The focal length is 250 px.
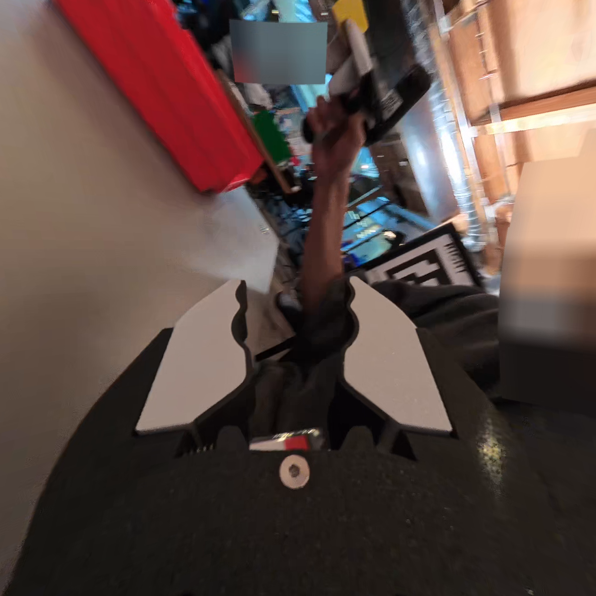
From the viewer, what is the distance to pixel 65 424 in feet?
0.42

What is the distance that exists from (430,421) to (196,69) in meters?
0.67

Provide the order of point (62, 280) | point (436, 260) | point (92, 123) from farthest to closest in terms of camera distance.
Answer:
point (436, 260)
point (92, 123)
point (62, 280)

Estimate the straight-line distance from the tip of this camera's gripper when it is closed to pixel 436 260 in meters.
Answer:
0.69

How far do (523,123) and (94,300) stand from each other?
3.98 metres

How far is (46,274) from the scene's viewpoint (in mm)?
154

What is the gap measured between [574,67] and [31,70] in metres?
4.02

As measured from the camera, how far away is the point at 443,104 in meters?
3.07

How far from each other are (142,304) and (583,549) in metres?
0.41

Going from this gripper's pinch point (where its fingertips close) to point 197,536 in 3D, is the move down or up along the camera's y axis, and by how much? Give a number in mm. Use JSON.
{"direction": "down", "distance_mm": 49}

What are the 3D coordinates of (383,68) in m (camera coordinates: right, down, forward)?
(1.169, -3.126, 3.405)

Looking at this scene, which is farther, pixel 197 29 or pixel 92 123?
pixel 197 29

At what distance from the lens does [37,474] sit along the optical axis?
0.365 ft

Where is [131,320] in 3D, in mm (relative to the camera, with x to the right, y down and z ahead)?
(-127, 17, 190)

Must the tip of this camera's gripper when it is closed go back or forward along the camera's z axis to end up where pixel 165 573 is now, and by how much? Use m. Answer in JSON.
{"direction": "back", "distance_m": 0.106}

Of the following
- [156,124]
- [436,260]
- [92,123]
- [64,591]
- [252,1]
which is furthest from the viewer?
[252,1]

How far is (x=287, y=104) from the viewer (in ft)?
13.74

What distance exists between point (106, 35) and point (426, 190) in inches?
185.66

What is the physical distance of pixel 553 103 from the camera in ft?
8.14

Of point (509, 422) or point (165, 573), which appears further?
point (509, 422)

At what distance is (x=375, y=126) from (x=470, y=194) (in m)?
4.07

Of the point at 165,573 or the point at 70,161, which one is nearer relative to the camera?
the point at 165,573

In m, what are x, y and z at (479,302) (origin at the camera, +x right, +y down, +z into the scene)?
(0.281, 0.007, 0.388)

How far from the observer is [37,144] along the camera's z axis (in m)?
0.19

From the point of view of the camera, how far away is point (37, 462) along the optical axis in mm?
113

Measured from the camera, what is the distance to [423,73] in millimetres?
370

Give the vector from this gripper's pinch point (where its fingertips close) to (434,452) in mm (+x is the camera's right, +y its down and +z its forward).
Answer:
(32, 44, -87)
